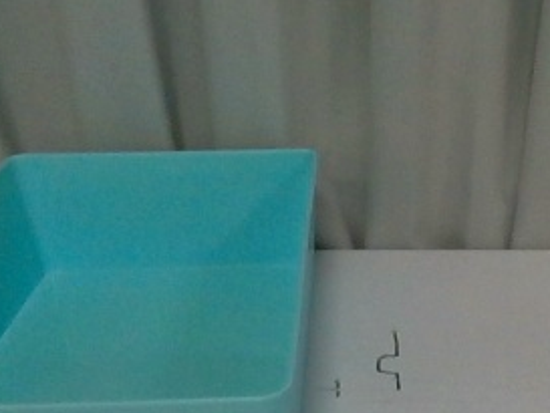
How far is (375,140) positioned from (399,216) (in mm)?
65

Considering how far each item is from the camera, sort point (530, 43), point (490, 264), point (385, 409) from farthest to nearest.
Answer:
1. point (490, 264)
2. point (530, 43)
3. point (385, 409)

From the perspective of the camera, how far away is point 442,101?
585 millimetres

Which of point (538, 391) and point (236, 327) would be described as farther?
point (236, 327)

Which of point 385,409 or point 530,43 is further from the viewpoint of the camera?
point 530,43

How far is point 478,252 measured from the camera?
677 mm

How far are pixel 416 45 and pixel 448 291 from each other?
0.191 meters

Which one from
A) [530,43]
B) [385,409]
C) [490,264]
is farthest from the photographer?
[490,264]

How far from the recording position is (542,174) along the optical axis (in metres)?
0.599

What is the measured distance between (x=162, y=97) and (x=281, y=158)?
0.093 metres

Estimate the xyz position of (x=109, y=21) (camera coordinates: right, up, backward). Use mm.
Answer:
(-109, 124, -588)

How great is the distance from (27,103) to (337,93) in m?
0.225

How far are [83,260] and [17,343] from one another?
8.9 centimetres

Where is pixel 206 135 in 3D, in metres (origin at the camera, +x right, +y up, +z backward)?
(-0.049, 0.052, -0.631)

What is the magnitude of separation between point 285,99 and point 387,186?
0.100 m

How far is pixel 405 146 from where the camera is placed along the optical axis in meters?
0.603

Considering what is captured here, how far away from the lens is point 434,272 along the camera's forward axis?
65.1 cm

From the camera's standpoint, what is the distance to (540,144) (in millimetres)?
589

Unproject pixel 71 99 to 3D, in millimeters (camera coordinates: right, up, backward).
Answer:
(-143, 75, -620)

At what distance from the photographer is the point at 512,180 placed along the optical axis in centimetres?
61.0

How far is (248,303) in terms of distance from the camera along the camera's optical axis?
614 millimetres

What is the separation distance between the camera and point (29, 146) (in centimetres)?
63.9

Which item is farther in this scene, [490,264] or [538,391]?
[490,264]
